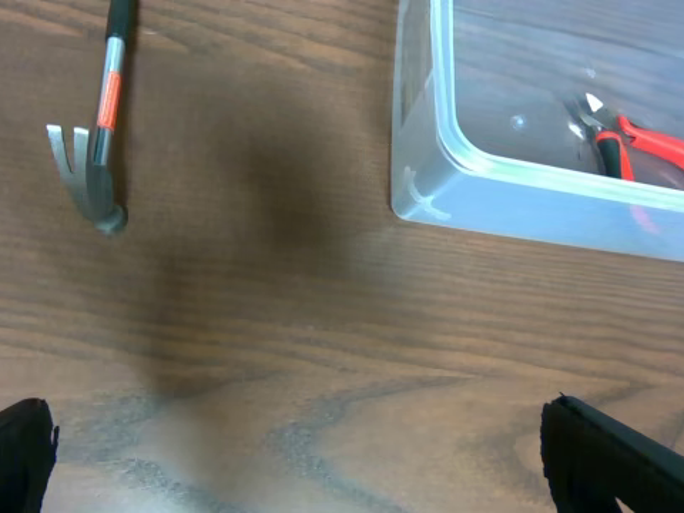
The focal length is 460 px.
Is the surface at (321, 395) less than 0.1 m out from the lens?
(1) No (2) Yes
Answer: (1)
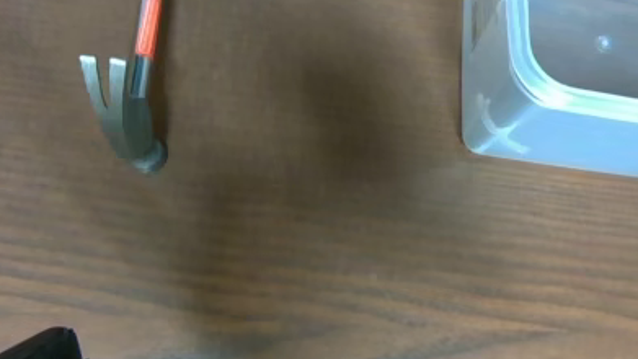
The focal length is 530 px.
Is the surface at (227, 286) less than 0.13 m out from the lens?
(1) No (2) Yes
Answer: (1)
